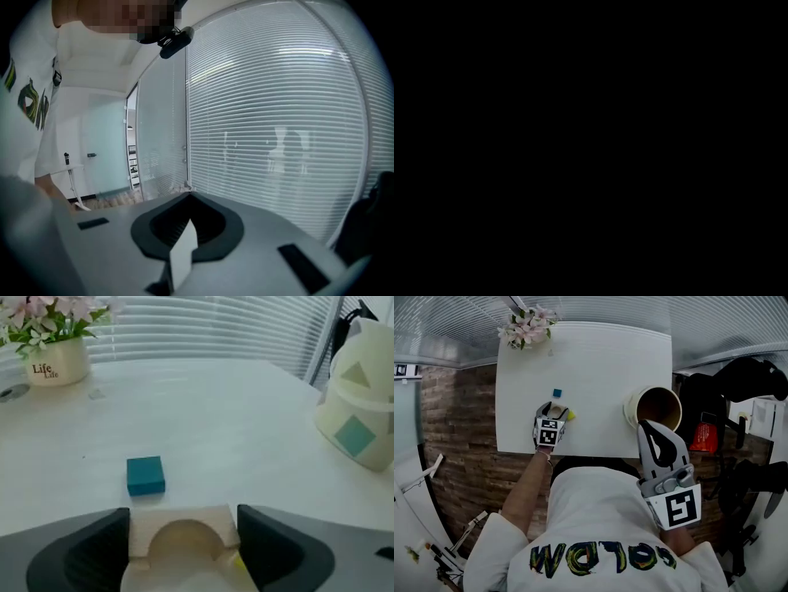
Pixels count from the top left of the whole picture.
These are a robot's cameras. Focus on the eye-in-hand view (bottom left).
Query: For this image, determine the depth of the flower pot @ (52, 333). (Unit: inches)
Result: 7.9
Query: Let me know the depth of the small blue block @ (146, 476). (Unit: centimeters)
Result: 13.5
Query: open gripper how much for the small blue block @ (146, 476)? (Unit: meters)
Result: 0.030
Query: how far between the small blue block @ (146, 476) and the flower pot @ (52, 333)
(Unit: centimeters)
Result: 26.1
